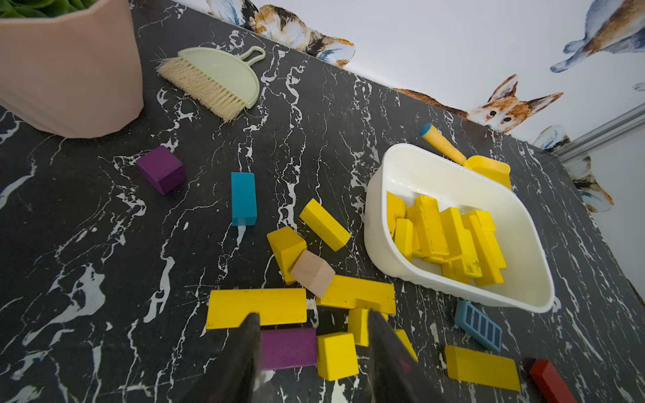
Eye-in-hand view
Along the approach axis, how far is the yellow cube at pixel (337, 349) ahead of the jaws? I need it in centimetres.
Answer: 6.0 cm
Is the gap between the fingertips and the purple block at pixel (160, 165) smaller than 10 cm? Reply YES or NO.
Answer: NO
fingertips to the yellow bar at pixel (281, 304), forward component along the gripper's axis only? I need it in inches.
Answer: 3.4 in
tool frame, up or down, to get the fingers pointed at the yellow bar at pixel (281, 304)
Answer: down
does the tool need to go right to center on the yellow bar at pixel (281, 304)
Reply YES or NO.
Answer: NO
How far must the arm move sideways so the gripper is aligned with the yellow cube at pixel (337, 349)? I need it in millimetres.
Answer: right by 19 mm
